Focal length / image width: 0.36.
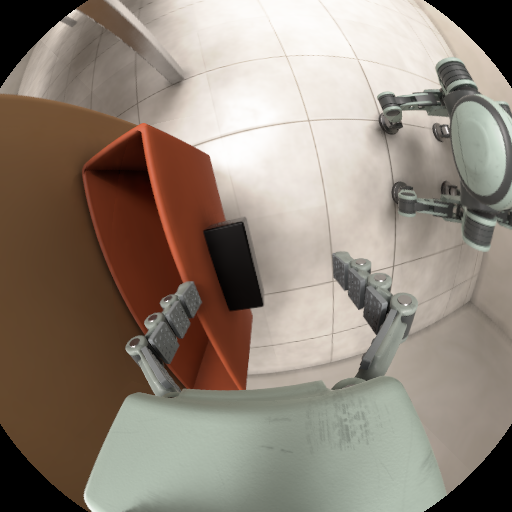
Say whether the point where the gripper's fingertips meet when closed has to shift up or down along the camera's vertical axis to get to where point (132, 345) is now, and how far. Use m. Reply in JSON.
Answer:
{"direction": "down", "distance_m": 0.031}

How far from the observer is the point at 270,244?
64.1 cm

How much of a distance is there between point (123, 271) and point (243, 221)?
6.08 inches

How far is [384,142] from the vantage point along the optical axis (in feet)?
1.560

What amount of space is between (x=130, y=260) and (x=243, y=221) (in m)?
0.148

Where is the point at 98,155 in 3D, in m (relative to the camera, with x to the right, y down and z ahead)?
(-0.154, -0.098, 0.114)

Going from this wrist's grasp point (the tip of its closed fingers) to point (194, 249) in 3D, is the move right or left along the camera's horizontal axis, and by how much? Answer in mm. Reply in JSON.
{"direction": "left", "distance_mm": 68}

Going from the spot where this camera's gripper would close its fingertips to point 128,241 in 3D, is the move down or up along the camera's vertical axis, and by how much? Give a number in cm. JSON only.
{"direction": "up", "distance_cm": 3.7}

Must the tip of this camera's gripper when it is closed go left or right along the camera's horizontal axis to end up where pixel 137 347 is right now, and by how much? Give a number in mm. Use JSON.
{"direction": "left", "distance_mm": 71}

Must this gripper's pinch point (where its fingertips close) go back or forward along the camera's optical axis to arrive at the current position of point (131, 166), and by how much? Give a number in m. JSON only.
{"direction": "forward", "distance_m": 0.037}

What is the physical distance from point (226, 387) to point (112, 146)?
0.346 meters

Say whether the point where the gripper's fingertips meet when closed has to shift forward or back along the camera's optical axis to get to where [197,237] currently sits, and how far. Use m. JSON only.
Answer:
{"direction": "forward", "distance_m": 0.045}

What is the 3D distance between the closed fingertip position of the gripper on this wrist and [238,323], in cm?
16.4

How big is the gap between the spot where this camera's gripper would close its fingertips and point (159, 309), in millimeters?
171

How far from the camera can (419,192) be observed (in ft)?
1.722

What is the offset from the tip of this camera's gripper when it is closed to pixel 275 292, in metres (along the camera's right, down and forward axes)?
(0.071, 0.123, 0.562)

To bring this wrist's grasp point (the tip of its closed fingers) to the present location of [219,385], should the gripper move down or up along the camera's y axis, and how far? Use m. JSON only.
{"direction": "down", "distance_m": 0.191}

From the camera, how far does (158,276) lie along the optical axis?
0.796ft

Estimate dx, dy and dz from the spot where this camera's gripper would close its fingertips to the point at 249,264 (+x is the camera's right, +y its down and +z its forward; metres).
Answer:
(-0.014, -0.009, 0.076)

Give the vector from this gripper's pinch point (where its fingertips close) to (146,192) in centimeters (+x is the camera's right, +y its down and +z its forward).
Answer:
(-17.3, -11.7, 8.8)
